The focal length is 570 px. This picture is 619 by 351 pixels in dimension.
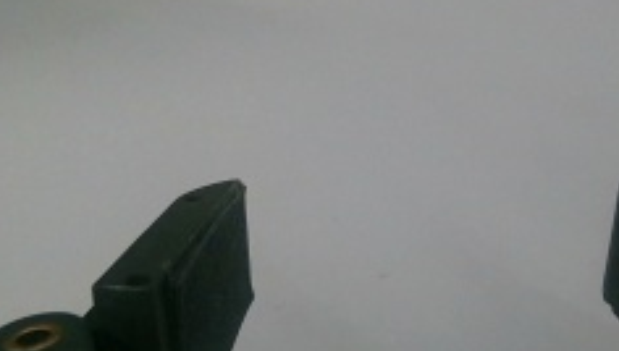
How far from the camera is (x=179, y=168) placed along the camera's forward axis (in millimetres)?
224

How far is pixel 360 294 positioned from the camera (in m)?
0.169

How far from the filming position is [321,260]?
0.181m

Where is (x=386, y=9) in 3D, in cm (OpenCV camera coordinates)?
(4.2, -8.9, 30.6)

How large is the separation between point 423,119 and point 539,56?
0.073 m

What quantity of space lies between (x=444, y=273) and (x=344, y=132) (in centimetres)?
8.0

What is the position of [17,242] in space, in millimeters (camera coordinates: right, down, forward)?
(-98, 23, 205)

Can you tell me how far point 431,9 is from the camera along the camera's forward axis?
300 millimetres

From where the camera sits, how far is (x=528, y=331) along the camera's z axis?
0.496 feet

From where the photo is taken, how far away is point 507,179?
7.78 inches

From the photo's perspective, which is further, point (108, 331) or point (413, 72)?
point (413, 72)

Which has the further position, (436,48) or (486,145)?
(436,48)

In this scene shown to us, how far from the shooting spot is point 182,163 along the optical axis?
0.744ft

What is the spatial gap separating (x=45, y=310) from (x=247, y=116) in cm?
10.6

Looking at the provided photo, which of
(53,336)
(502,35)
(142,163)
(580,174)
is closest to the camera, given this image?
(53,336)

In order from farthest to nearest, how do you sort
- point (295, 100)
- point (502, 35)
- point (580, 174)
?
point (502, 35), point (295, 100), point (580, 174)

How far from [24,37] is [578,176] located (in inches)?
11.19

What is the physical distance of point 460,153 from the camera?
0.694 ft

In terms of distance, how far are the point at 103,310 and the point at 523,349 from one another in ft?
0.384

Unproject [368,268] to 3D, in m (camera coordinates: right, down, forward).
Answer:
(0.019, 0.029, 0.176)

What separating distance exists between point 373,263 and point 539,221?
5.7 centimetres

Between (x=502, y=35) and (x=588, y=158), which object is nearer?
(x=588, y=158)

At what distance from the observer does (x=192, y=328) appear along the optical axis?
0.075 m
